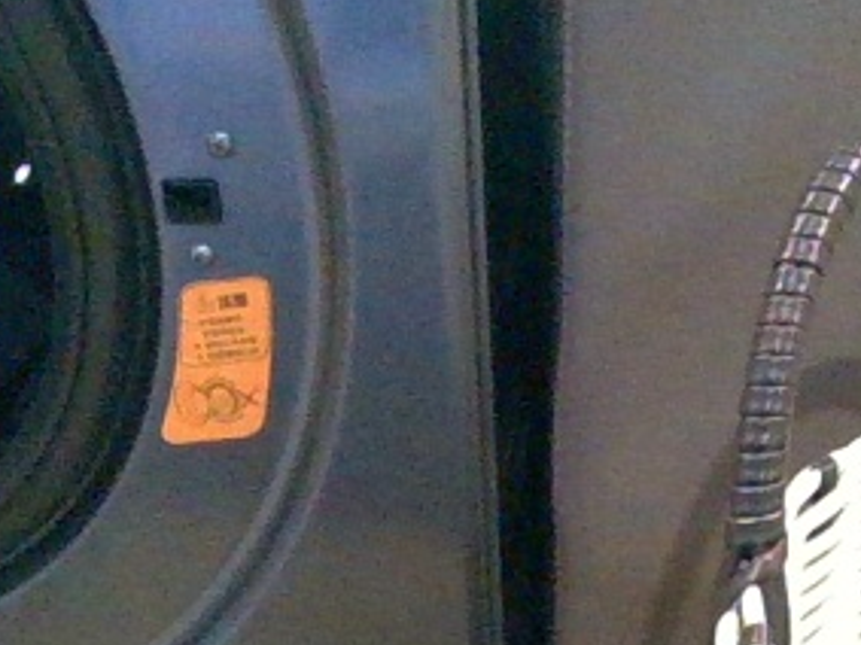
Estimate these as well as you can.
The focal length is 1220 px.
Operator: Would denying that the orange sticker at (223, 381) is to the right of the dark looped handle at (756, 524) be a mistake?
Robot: no
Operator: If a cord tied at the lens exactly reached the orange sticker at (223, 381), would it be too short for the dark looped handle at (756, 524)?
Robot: no
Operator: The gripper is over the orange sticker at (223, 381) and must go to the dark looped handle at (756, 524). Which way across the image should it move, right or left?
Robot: right
